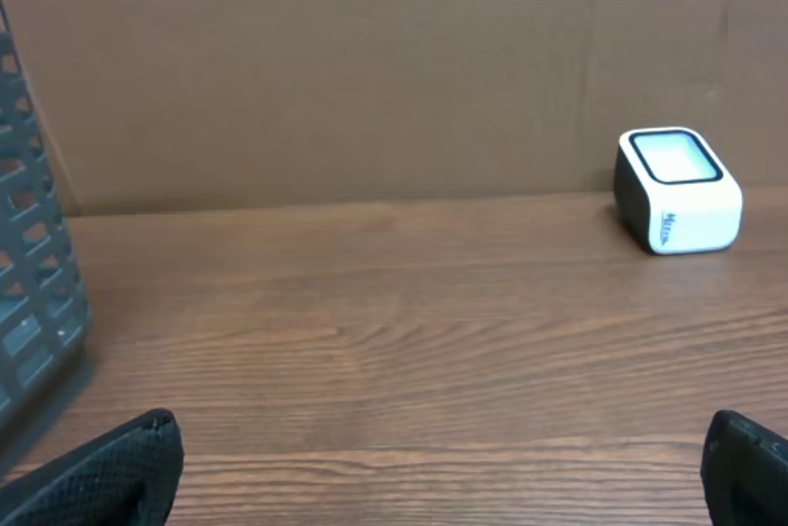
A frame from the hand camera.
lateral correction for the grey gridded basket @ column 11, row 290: left
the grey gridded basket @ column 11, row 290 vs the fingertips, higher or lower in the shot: higher
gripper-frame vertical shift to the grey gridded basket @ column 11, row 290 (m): down by 0.064
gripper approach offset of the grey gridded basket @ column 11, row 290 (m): 0.170
